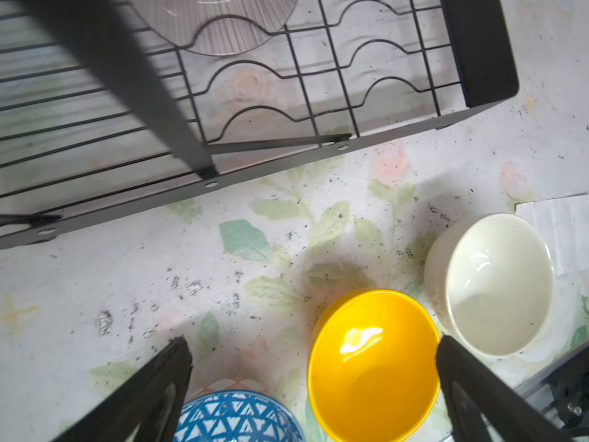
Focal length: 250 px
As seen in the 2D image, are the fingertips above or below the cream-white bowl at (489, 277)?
below

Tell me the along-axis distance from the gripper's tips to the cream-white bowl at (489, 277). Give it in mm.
141

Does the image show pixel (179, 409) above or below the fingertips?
below

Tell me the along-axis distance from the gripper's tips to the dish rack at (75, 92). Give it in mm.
157

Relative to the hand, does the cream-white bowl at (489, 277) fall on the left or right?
right

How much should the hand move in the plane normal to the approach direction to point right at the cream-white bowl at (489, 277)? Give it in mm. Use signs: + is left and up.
[-183, -88]

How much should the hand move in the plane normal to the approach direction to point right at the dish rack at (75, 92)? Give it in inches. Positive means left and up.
[7.3, 3.0]

